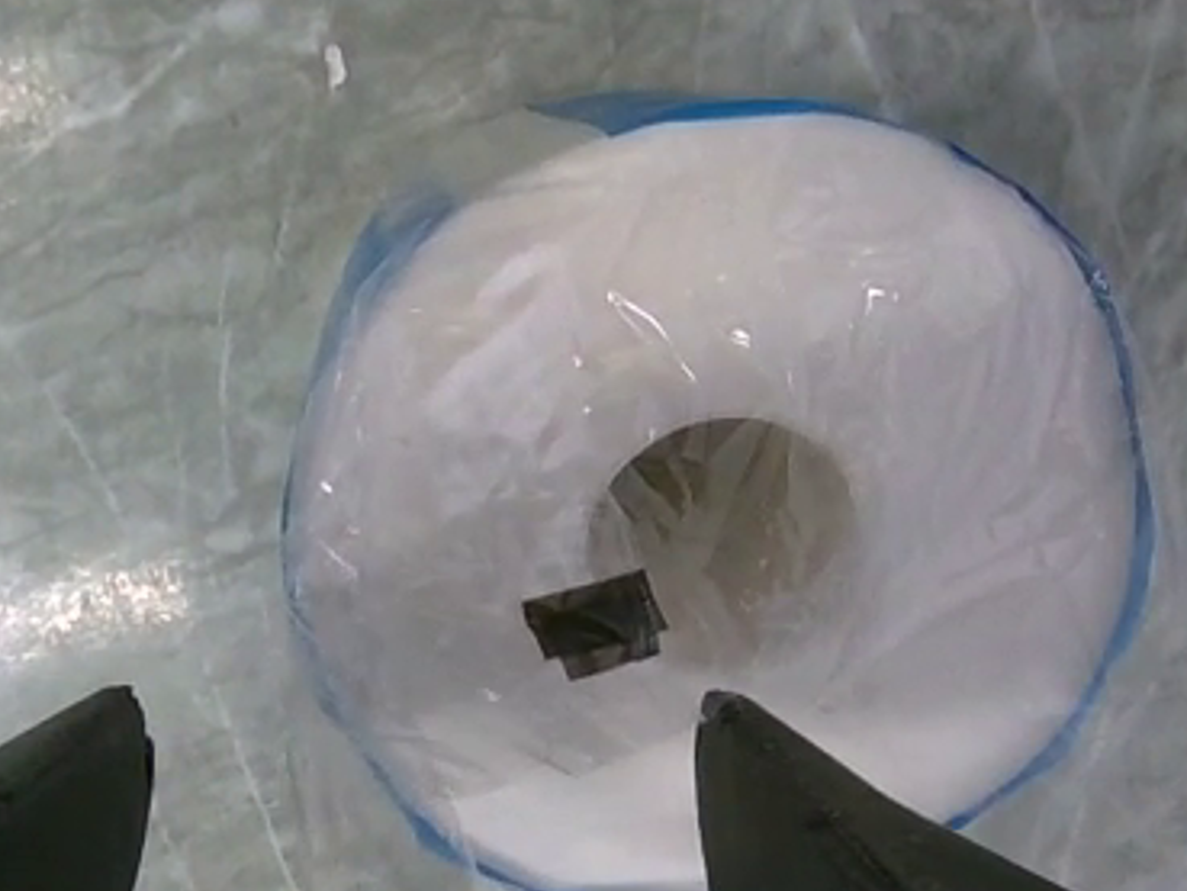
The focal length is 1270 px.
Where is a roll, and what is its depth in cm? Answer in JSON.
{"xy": [741, 397], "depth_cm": 15.1}
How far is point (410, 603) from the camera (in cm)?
15.7
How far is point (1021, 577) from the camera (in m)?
0.16
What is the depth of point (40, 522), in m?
0.26
